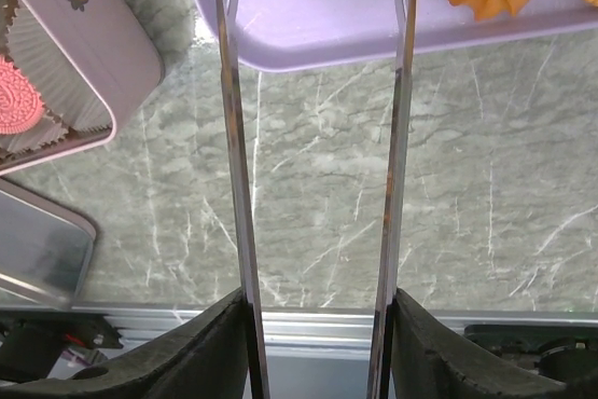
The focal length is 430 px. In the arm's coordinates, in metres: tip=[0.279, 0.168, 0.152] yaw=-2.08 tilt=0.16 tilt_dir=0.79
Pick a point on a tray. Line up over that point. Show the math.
Tray: pixel (289, 28)
Where the gripper would land: (364, 97)
Error right in the image: about -0.039 m
Error up in the image: about 0.038 m
Image right, in the arm's axes = (cos(yaw), sin(yaw)) = (cos(-2.08), sin(-2.08)) = (-0.487, -0.873)
Image up, in the arm's axes = (-sin(yaw), cos(yaw)) = (0.873, -0.487)
Move = error right * image right + error up * image up = -0.039 * (-0.487, -0.873) + 0.038 * (0.873, -0.487) = (0.052, 0.016) m
Goal = tip + move = (0.279, 0.168) + (0.052, 0.016) = (0.331, 0.184) m
Distance to move = sqrt(0.052^2 + 0.016^2) = 0.054 m
Lined up to begin with (within 0.02 m)? 0.054 >= 0.02, so no
